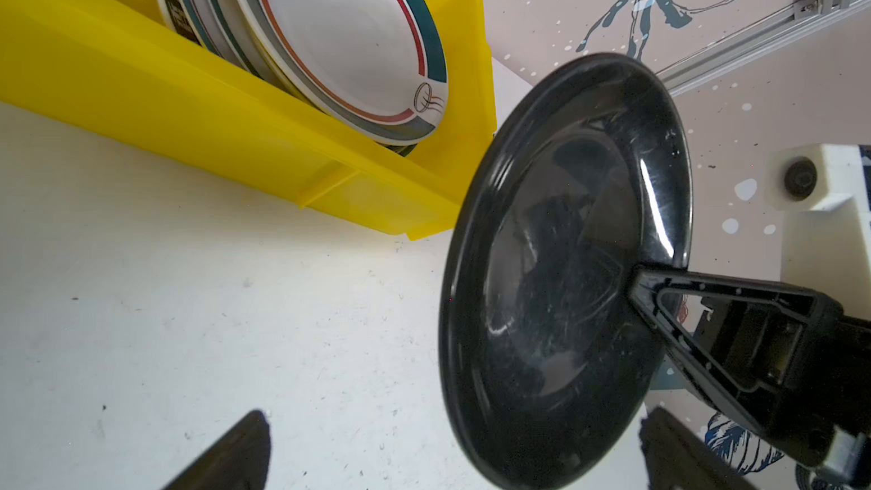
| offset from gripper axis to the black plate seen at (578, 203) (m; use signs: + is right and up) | [0.055, 0.017] |
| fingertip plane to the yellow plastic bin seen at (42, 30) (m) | 0.081 |
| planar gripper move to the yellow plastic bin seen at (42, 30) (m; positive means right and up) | [-0.138, 0.081] |
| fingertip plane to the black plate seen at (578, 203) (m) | 0.086 |
